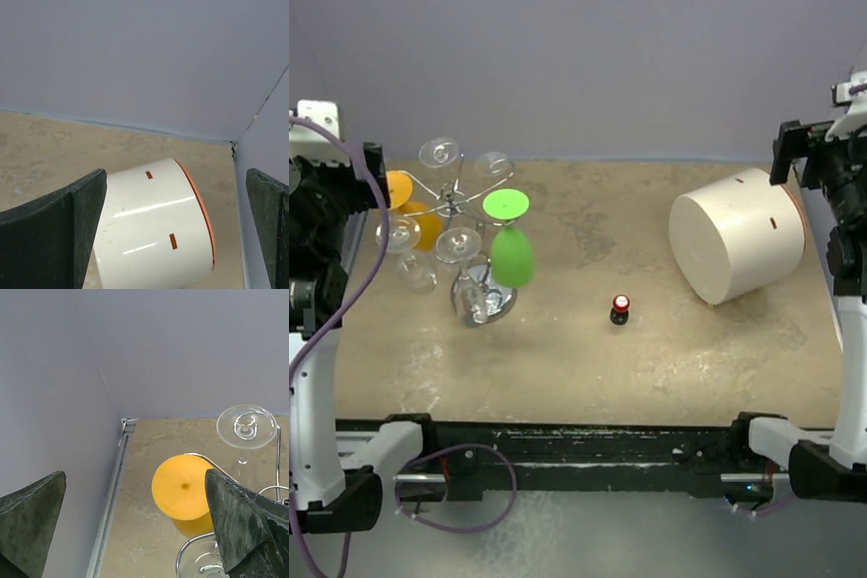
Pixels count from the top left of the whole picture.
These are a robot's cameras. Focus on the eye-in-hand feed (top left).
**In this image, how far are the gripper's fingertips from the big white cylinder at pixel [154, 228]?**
21.9 cm

